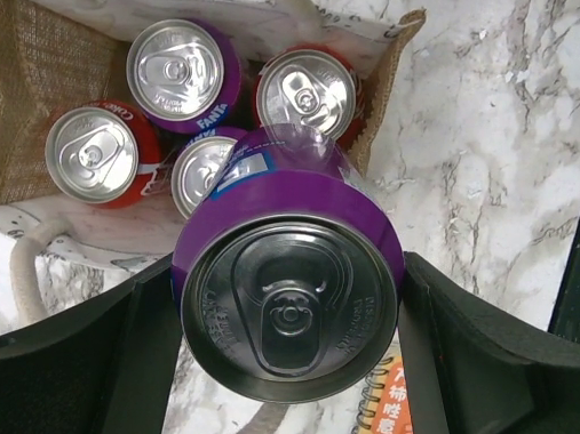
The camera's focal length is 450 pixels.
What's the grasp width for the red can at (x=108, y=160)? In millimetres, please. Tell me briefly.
About 64 mm across.
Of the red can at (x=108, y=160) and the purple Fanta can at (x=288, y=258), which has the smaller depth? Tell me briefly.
The closer one is the purple Fanta can.
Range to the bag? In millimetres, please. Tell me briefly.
I'd estimate 257 mm.
